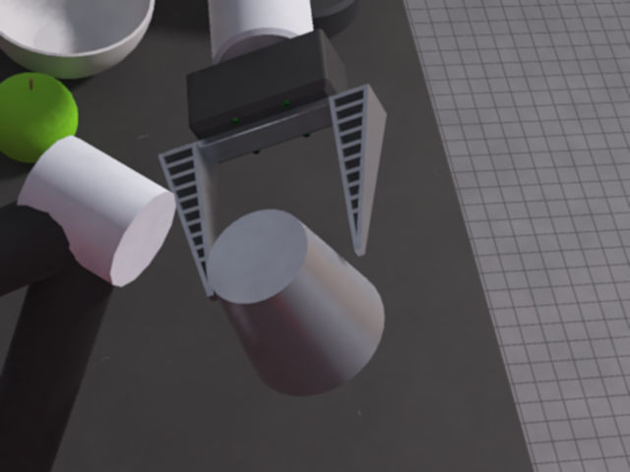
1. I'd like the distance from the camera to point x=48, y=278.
91.0 centimetres.
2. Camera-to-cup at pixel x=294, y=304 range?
93.1 centimetres.
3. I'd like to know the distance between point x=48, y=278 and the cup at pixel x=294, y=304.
13.3 centimetres.
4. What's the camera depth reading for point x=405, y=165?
133.0 centimetres.
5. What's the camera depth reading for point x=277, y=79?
103.8 centimetres.
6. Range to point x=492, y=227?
239.2 centimetres.
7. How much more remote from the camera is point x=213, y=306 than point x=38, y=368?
29.1 centimetres.
